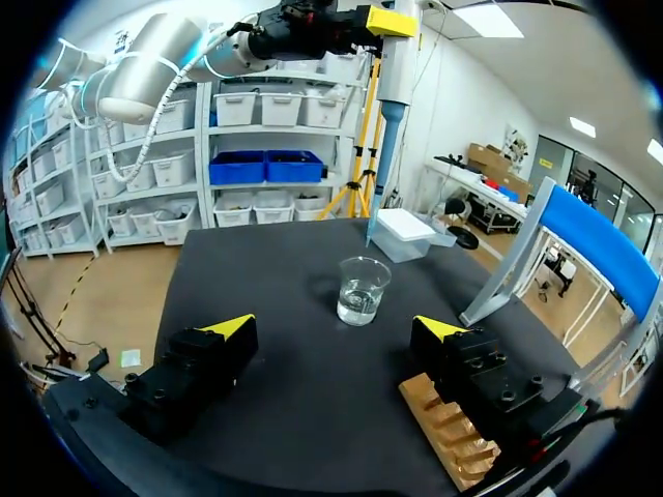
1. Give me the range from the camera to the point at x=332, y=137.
200.1 cm.
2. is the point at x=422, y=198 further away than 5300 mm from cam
No.
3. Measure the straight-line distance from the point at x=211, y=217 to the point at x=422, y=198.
249.3 cm.
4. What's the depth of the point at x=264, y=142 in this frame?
184.4 cm.
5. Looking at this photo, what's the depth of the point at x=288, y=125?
134.0 cm.
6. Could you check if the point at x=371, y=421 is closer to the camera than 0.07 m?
No.
